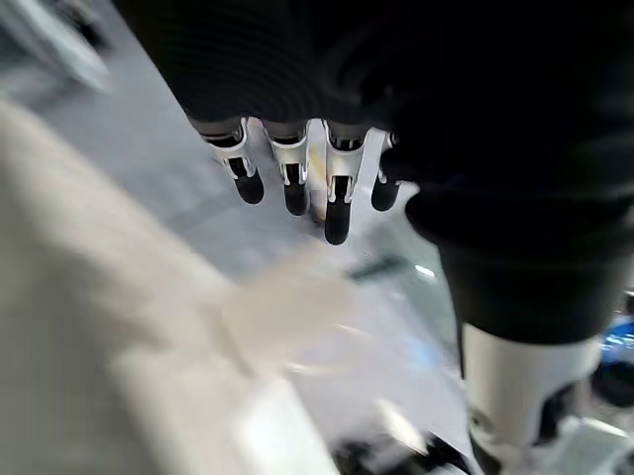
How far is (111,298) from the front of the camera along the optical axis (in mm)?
153

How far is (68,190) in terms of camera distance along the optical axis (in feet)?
0.58

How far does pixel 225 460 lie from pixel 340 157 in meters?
0.15

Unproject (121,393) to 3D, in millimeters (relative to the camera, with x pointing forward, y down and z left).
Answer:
(138, 60, 89)

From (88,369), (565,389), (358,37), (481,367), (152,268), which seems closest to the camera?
(358,37)

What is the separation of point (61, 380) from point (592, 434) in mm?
227

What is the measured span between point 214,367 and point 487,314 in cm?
17.0

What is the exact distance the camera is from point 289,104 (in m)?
0.06

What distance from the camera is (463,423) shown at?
1.938 feet

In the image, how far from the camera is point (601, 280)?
62 mm

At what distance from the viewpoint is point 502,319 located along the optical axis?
0.08m

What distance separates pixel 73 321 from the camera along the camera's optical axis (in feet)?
0.47

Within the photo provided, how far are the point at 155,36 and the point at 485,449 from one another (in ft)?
0.53

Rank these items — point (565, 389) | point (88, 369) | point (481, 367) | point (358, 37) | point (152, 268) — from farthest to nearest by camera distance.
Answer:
point (152, 268)
point (88, 369)
point (481, 367)
point (565, 389)
point (358, 37)

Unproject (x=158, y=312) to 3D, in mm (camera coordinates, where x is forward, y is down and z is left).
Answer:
(170, 30, 89)

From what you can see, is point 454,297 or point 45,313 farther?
point 45,313

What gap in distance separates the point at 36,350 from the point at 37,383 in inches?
0.56

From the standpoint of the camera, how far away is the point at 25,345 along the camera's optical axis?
0.461 ft

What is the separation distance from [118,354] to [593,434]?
20.8 centimetres

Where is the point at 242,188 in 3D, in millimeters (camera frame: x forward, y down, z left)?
(143, -32, 37)

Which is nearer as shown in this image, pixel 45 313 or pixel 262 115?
pixel 262 115

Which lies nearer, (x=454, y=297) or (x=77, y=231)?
(x=454, y=297)

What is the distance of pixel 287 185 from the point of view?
0.498ft
